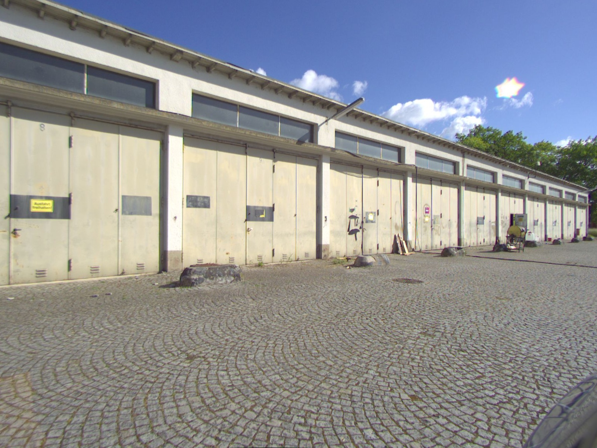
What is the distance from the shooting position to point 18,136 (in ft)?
23.5

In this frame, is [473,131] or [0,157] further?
[473,131]

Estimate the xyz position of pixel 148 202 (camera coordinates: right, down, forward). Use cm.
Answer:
(-381, -51, 912)

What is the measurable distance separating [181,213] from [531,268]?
10.8 meters

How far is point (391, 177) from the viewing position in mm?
17019

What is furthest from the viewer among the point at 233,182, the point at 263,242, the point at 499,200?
the point at 499,200

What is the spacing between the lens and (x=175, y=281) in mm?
7766

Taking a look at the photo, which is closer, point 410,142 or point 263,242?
point 263,242

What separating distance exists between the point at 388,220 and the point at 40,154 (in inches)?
526

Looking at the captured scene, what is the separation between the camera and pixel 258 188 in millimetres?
11618

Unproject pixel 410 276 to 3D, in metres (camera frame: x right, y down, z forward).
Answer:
(2.86, 1.28, 9.76)

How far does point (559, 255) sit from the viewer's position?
1736cm

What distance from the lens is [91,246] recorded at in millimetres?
8232

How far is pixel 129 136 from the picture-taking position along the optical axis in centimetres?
879

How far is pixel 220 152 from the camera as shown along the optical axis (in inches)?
418

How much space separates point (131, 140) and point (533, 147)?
2203 inches

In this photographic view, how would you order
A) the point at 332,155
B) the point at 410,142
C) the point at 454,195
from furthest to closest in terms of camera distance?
the point at 454,195
the point at 410,142
the point at 332,155

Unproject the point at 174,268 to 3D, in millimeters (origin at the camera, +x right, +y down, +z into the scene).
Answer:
(-3261, 1108, 9468)

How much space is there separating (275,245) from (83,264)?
19.1 ft

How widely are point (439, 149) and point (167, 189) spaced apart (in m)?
15.3

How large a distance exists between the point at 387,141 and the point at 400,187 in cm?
219

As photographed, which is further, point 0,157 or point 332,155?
point 332,155

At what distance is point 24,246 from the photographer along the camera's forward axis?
7.27m
